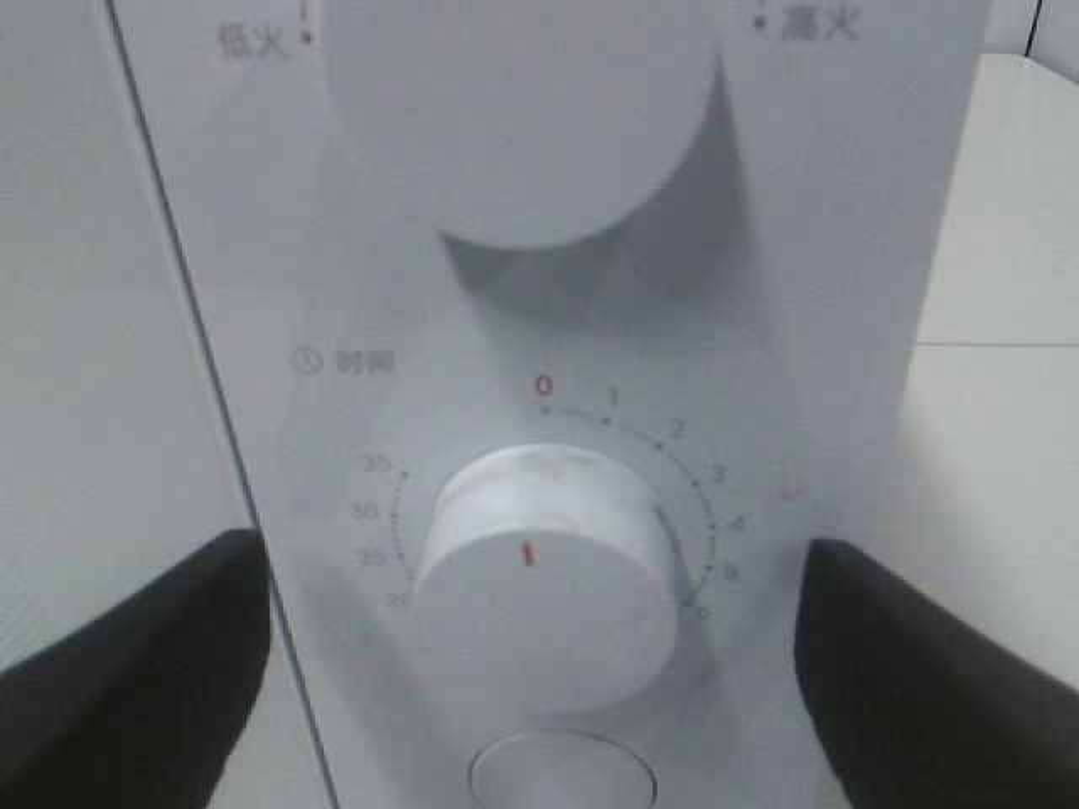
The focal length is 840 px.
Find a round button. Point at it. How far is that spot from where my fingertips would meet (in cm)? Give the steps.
Where the fingertips would meet: at (541, 592), depth: about 12.0 cm
Round button: at (533, 767), depth: about 15.8 cm
Forward = object depth - fingertip depth = 15.8 - 12.0 = 3.8 cm
Right of the fingertips: about -0.1 cm
Down from the fingertips: about 4.2 cm
Total distance = sqrt(forward^2 + right^2 + down^2) = sqrt(3.8^2 + (-0.1)^2 + 4.2^2) = 5.7 cm
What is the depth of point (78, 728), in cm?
6.9
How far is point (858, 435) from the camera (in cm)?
11.2
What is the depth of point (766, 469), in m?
0.115
